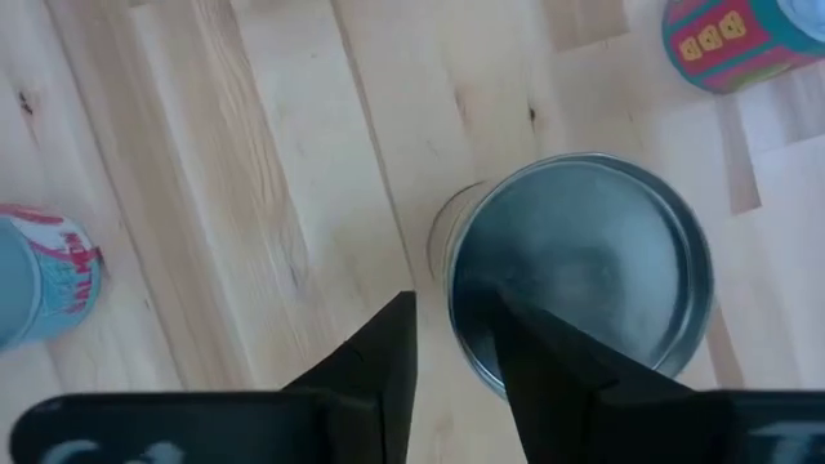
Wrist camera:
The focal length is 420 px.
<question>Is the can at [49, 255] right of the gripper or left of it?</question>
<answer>left</answer>
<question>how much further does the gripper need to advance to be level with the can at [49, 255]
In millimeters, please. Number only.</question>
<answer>60</answer>
